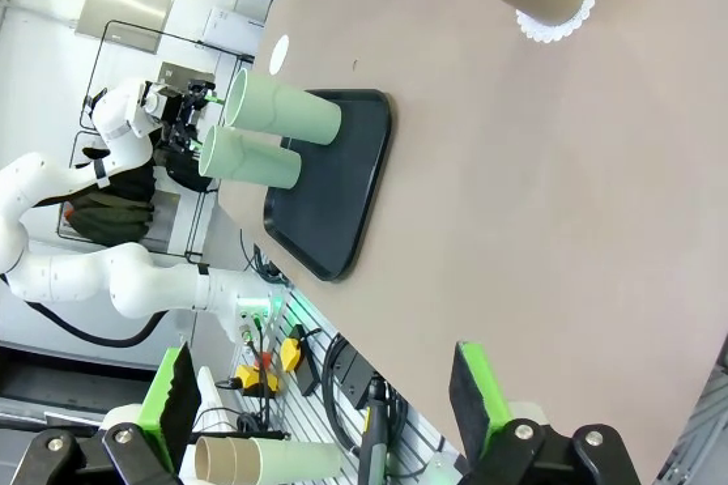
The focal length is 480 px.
approx. length of the mint cup located at (262, 103) ... 17.6 cm
the mint cup located at (262, 103) - width ... 7.1 cm
camera-to-black tray distance ... 71.0 cm
